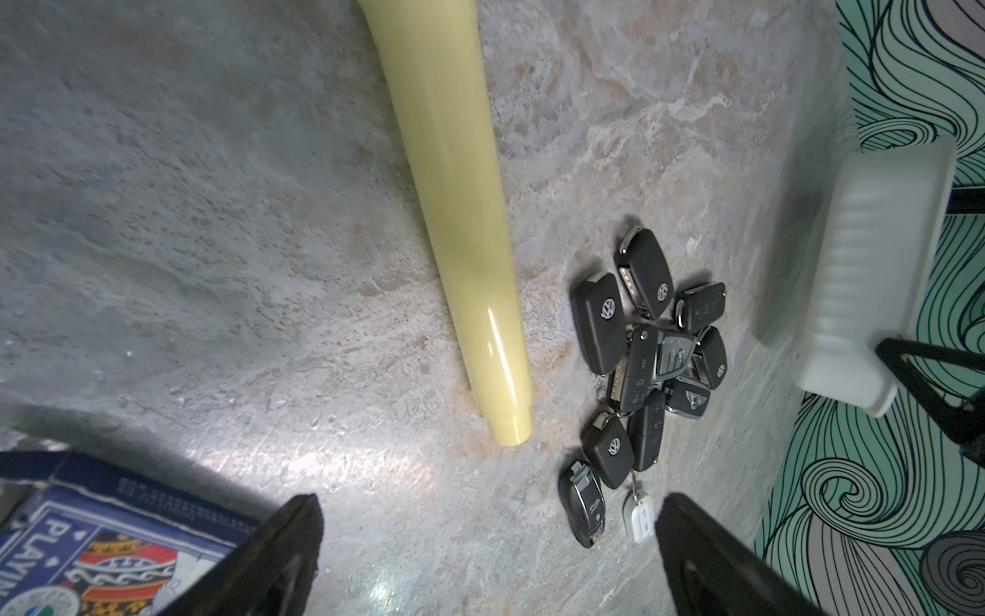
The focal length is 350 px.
Measured from the camera, the yellow tube is 10.9 cm away.
Relative to my fingers, the yellow tube is on my left.
Aligning the fingers with the yellow tube, as seen in the wrist camera, takes a vertical move of 11.3 cm up.
